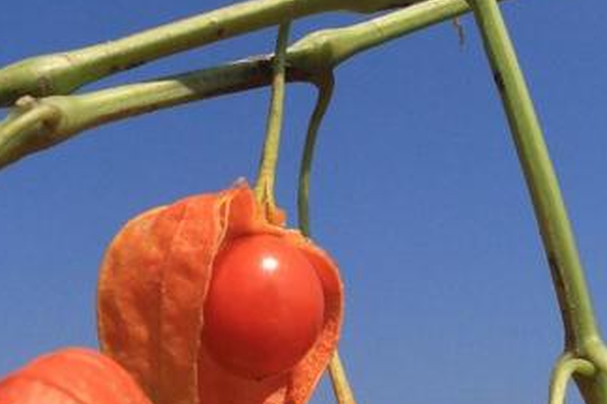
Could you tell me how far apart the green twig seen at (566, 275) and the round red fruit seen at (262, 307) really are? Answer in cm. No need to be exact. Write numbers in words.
Four centimetres.
